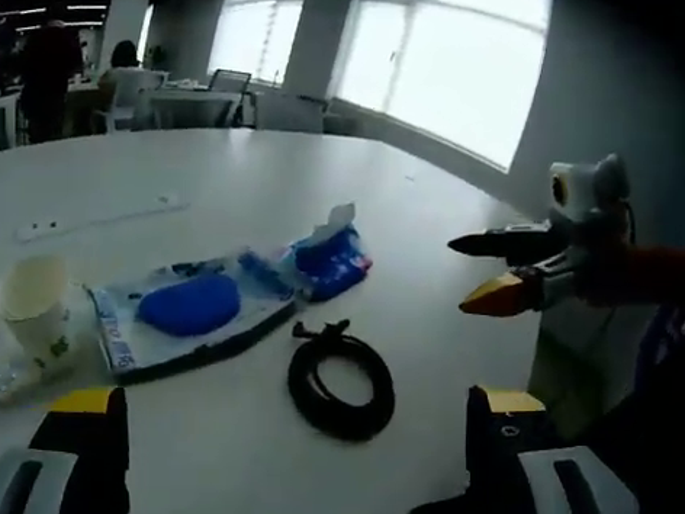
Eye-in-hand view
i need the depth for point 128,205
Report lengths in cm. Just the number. 41.8
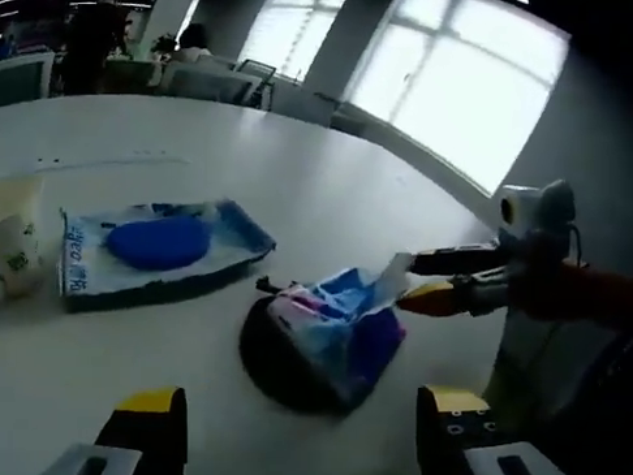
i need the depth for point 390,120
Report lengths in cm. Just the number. 251.0
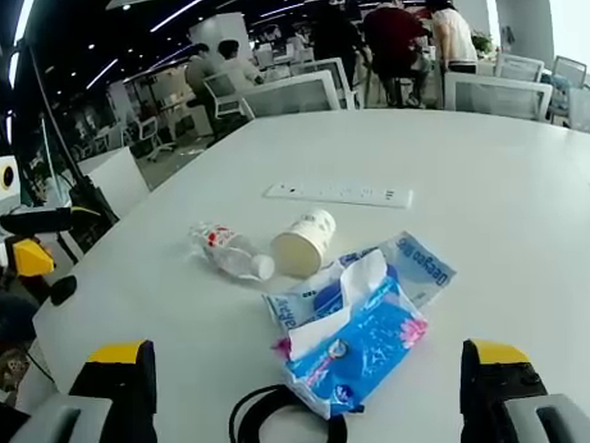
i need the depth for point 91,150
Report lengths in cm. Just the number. 375.4
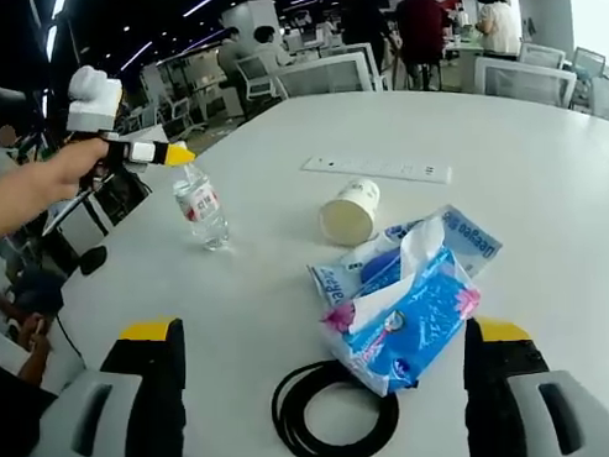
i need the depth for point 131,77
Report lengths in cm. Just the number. 392.9
